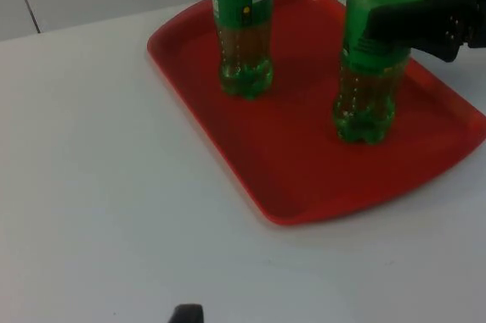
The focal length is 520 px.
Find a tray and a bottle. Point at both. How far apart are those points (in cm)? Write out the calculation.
Tray: at (303, 176), depth: about 51.3 cm
Bottle: at (243, 5), depth: about 49.3 cm
Offset across the image: about 17.2 cm
Depth offset = 51.3 - 49.3 = 2.0 cm
Straight-line distance = sqrt(offset across the image^2 + depth offset^2) = sqrt(17.2^2 + 2.0^2) = 17.3 cm
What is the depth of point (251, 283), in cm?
44.5
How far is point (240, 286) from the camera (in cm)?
44.4
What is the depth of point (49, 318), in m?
0.438
